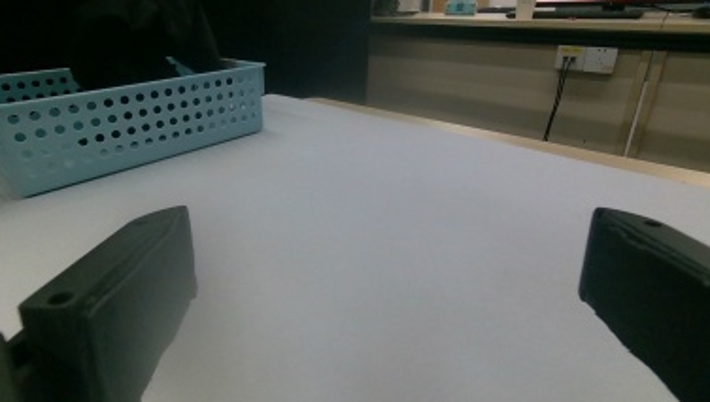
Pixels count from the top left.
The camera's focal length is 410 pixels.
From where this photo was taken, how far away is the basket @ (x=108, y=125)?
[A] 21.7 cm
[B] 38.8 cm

B

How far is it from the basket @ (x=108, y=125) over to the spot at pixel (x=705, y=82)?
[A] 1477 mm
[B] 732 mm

A

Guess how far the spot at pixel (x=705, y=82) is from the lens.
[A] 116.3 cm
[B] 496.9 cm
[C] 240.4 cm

A

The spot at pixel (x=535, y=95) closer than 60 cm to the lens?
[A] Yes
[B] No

B

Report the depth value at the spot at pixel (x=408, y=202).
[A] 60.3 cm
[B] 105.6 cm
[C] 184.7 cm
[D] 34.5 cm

D

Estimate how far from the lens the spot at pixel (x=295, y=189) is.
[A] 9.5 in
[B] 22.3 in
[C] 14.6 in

C

